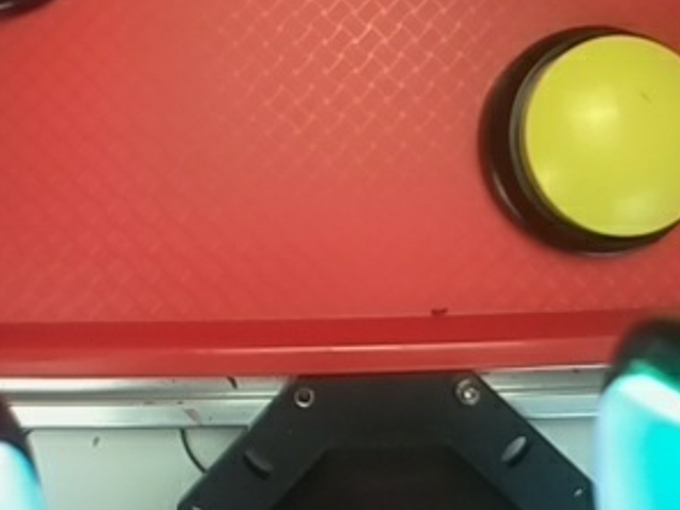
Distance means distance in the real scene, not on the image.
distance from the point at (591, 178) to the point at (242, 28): 14.2cm.
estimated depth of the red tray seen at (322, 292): 29.4cm.
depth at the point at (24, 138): 28.6cm.
